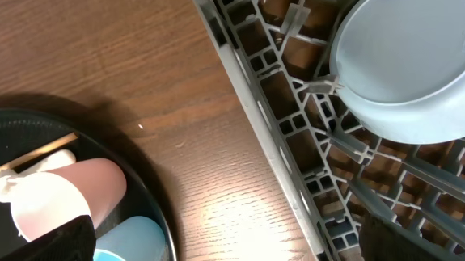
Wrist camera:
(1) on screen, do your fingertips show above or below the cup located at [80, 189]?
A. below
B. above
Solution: A
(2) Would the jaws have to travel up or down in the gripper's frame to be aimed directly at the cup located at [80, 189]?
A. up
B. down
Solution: B
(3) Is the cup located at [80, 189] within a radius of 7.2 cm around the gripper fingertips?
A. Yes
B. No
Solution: B
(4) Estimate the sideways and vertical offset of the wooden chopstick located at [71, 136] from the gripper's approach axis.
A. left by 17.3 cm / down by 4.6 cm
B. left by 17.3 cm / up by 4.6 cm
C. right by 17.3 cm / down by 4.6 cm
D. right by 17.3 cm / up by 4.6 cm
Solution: A
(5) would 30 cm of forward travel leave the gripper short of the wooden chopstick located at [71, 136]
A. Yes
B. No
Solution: B
